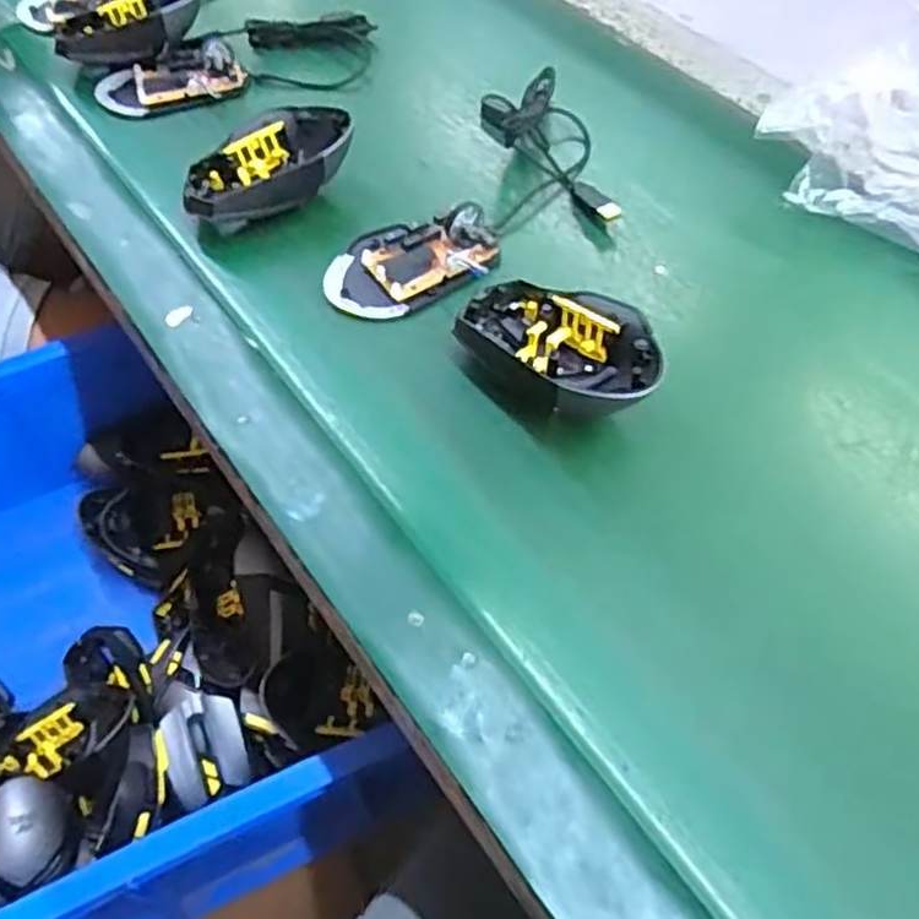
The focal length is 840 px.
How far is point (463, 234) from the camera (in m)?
0.527
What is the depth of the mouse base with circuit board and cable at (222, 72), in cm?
64.2
